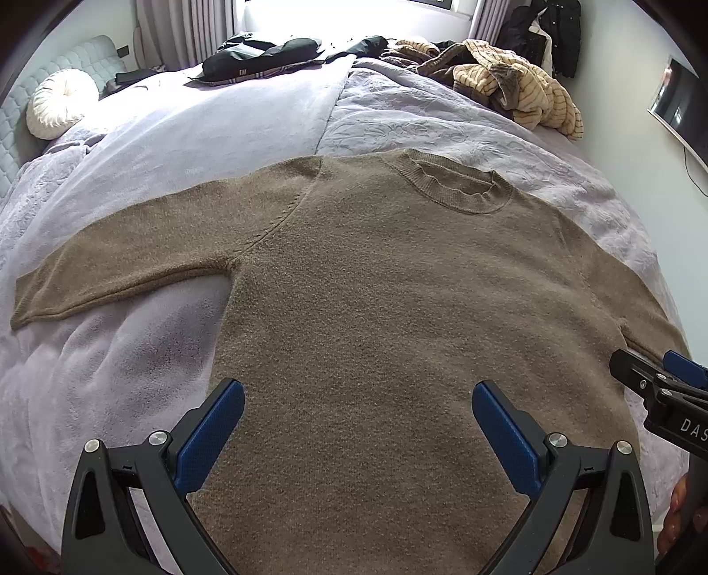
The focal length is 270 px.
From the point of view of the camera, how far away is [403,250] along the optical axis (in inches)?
9.72

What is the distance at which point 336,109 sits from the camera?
0.398 m

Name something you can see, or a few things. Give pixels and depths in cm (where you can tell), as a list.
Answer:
- round white cushion (61, 101)
- brown knit sweater (381, 300): 21.6 cm

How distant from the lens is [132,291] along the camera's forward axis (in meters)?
0.188

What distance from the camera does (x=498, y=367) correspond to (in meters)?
0.192

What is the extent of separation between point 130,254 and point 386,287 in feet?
0.860

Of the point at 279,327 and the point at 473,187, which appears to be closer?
the point at 279,327

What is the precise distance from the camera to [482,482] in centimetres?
14.5

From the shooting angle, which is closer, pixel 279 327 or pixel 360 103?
pixel 279 327

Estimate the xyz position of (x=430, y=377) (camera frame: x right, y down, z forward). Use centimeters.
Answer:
(5.4, 5.4, 18.6)

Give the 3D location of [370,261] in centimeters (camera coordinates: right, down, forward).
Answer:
(1.3, -3.4, 23.5)

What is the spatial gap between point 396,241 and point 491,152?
26.6 cm

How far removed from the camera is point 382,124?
35.4 centimetres

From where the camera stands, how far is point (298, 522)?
128mm

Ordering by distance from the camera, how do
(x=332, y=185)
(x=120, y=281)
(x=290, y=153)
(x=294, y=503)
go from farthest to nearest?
(x=290, y=153) > (x=332, y=185) > (x=120, y=281) > (x=294, y=503)

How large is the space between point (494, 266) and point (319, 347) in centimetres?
18.7

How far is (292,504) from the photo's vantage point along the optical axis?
136 mm

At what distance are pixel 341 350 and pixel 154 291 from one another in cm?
17.3
